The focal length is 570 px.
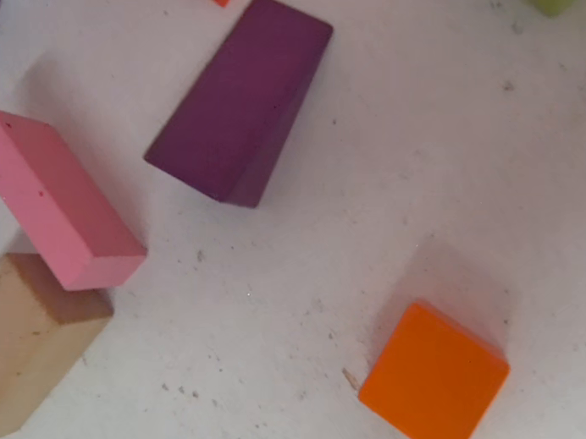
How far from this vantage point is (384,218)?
0.574 ft

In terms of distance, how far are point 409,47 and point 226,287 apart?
3.62 inches

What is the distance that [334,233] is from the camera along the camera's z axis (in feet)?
0.589

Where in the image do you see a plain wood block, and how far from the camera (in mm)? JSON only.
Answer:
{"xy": [9, 352], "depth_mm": 180}

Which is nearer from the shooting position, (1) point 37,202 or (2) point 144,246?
(1) point 37,202

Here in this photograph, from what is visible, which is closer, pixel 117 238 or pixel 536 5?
pixel 536 5

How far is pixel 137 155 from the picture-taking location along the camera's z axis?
0.203m

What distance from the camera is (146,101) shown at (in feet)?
0.665

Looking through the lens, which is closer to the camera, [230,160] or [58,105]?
[230,160]

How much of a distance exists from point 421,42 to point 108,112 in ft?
0.364

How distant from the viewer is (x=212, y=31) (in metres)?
0.196

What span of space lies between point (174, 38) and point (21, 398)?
0.127 metres

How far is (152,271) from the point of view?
0.199 metres

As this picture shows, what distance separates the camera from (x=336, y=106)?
0.594ft

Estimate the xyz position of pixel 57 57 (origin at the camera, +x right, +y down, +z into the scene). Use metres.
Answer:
(-0.088, -0.056, 0.215)

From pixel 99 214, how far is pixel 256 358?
69 millimetres

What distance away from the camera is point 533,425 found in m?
0.159

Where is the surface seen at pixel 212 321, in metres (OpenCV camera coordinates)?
(-0.027, 0.032, 0.191)

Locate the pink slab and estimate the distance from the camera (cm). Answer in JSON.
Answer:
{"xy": [57, 200], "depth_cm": 17.9}
